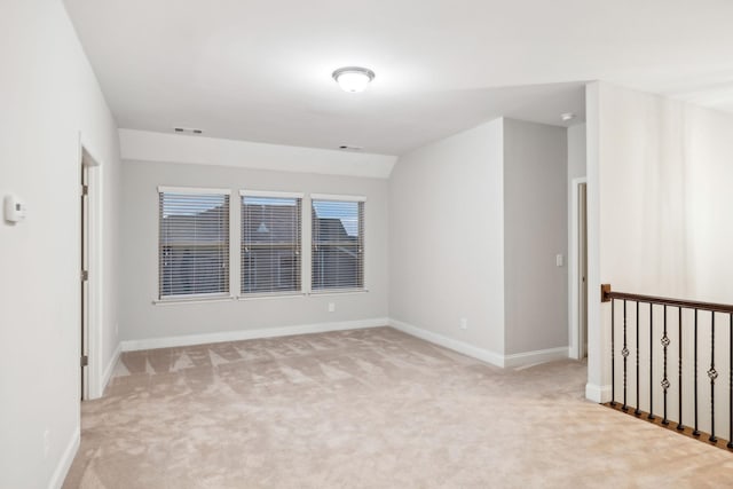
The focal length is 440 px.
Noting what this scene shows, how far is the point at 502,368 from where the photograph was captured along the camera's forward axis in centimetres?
453

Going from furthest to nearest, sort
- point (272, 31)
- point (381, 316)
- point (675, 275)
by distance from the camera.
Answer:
1. point (381, 316)
2. point (675, 275)
3. point (272, 31)

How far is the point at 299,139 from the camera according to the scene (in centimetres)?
556

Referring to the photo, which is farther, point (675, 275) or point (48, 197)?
point (675, 275)

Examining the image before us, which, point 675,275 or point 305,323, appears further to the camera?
point 305,323

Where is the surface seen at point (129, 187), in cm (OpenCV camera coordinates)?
(-293, -71, 539)

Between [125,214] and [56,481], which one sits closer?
[56,481]

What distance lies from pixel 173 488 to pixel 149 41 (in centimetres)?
272

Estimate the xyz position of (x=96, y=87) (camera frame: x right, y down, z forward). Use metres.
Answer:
(-2.20, -1.28, 3.55)

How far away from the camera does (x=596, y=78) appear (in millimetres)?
3533

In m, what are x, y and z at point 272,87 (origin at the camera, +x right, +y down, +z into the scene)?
(-0.81, -1.34, 3.72)

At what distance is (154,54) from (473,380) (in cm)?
378

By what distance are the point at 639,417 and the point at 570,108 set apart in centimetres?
281

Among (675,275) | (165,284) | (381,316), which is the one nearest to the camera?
(675,275)

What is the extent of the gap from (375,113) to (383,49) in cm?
150

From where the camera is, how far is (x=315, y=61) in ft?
10.4

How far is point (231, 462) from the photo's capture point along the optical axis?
2619mm

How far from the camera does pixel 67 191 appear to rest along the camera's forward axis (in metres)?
2.61

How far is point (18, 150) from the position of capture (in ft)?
5.91

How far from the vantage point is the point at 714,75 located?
11.4 feet

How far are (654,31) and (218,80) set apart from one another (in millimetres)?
3131

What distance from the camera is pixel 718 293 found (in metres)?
4.32

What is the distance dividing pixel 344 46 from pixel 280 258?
12.6ft
